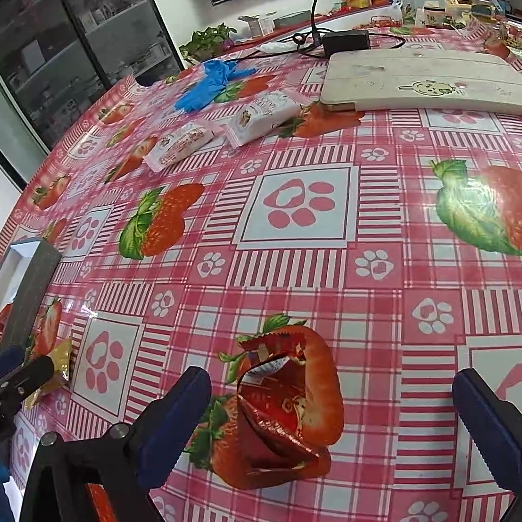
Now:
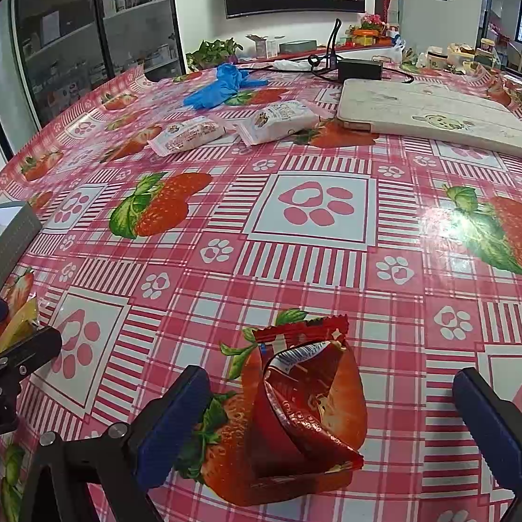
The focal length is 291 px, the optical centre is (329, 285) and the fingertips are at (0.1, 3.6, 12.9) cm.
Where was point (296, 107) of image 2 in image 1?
[277, 98]
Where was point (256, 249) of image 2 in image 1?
[245, 258]
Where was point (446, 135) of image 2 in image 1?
[435, 102]
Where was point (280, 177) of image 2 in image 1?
[265, 178]
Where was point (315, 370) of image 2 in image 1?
[287, 377]
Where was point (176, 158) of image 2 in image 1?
[171, 170]
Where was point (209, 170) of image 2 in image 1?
[201, 179]
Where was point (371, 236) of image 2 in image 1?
[351, 230]
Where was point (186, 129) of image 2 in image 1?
[176, 140]
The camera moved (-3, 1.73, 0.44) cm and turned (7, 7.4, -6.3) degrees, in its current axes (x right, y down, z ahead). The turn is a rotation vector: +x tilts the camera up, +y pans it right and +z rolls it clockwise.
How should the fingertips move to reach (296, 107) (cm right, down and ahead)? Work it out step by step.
In image 1: (277, 98)
Lens distortion: large, but it mostly cancels out here
Without the rotation = (277, 98) rotated by (-7, -7.4, 6.3) degrees = (261, 134)
Parallax in x = 261 - 296 = -35 px
Pixels from centre = 261 - 329 = -68 px
Depth = (focal length × move right - pixels from centre × move ahead) / parallax = (291 × (-3) - (-68) × 0.44) / (-35) = (-873 - (-29.92)) / (-35) = -843.08 / (-35) = 24.1 cm
Right of the camera ≈ -3.2 cm
Down from the camera ≈ -17.2 cm
Offset = (right, down, depth) - fingertips = (-3.2, -17.2, 24.1) - (0.1, 3.6, 12.9) = (-3.3, -20.8, 11.2) cm
If I closed now, would that point be between the fingertips? no
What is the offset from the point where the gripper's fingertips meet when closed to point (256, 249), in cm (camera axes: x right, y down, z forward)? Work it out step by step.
In image 1: (245, 258)
Lens distortion: small
Without the rotation = (245, 258) rotated by (-7, -7.4, 6.3) degrees = (205, 282)
Parallax in x = 205 - 256 = -51 px
Pixels from centre = 205 - 329 = -124 px
Depth = (focal length × move right - pixels from centre × move ahead) / parallax = (291 × (-3) - (-124) × 0.44) / (-51) = (-873 - (-54.56)) / (-51) = -818.44 / (-51) = 16.0 cm
Right of the camera = (x - centre x) × depth / focal length = (256 - 329) × 16.0 / 291 = -4.0 cm
Down from the camera = (y - centre y) × depth / focal length = (249 - 285) × 16.0 / 291 = -2.0 cm
Offset = (right, down, depth) - fingertips = (-4.0, -2.0, 16.0) - (0.1, 3.6, 12.9) = (-4.1, -5.6, 3.1) cm
If I closed now, would that point be between the fingertips? no
